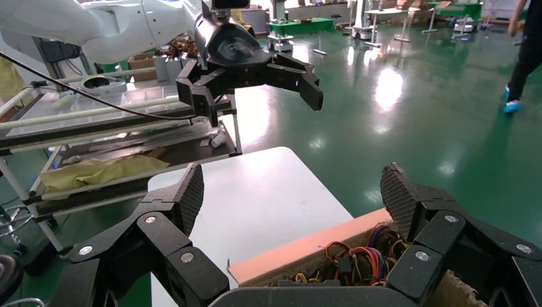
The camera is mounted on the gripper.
Does the surface at (208, 174) appear closer to the camera than the surface at (309, 125) in this picture? Reply YES or NO.
=> YES
Now find how far the surface at (208, 174) is from the surface at (241, 188).
=> Approximately 0.17m
Is the surface at (189, 280) located more distant from the camera compared to the surface at (211, 147)? Reply YES or NO.
=> NO
If you stretched a string from the surface at (211, 147) straight to the surface at (309, 125), how long would it be?
=> Approximately 1.32m
